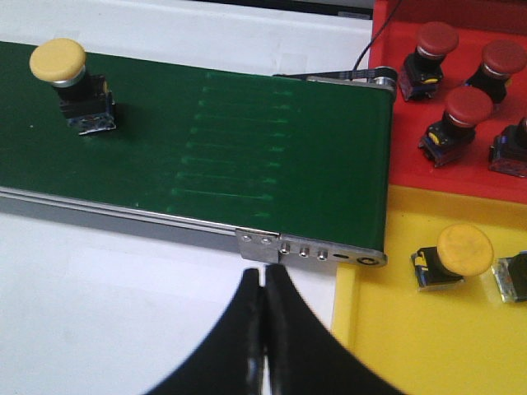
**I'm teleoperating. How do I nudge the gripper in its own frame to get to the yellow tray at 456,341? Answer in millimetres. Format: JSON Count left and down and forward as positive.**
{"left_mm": -154, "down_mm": 160, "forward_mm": 169}

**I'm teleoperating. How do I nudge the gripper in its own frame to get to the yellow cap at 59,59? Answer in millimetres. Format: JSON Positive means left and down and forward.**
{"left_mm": 150, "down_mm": -54, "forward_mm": 211}

